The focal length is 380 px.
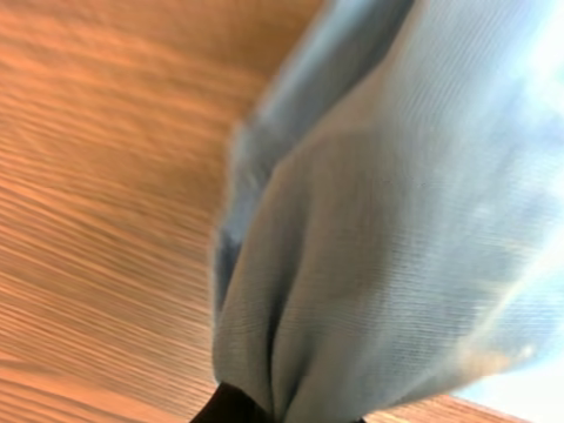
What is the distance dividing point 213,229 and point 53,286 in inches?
3.35

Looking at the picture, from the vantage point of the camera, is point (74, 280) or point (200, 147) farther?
point (74, 280)

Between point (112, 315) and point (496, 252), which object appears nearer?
point (496, 252)

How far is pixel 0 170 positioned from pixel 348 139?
0.479 ft

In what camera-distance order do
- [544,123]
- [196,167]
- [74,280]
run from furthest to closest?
[74,280] → [196,167] → [544,123]

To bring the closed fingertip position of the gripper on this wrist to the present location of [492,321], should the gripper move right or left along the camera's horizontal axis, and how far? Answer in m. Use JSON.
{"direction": "right", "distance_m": 0.077}

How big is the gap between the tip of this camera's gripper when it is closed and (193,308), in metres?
0.08

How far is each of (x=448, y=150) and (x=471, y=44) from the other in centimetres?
3.3

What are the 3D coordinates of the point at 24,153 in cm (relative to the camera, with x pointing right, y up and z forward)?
(-10.7, 2.4, 15.6)

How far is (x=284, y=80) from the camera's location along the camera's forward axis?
0.430 feet

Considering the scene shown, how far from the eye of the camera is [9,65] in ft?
0.48

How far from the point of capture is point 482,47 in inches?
4.55

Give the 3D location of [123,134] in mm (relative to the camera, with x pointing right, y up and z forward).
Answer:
(-61, 30, 147)

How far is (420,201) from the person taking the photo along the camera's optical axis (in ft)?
0.42

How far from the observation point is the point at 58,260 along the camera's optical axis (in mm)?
169

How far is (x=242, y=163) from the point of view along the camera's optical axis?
0.14 meters

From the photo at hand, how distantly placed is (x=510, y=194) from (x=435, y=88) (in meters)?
0.04

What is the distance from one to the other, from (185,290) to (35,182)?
0.08 m

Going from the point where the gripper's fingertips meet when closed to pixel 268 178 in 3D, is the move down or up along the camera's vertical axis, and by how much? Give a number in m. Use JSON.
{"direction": "up", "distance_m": 0.046}

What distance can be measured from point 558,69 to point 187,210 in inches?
5.28

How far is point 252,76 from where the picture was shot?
13.3 cm

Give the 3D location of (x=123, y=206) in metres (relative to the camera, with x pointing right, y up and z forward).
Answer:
(-0.065, 0.002, 0.156)

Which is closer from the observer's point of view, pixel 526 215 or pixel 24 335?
pixel 526 215

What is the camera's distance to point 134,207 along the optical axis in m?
0.15

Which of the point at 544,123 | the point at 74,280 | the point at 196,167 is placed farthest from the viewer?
the point at 74,280

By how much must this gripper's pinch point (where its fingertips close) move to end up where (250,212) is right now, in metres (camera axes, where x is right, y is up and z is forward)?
(-0.011, 0.034, 0.052)

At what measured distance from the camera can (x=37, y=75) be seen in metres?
0.15
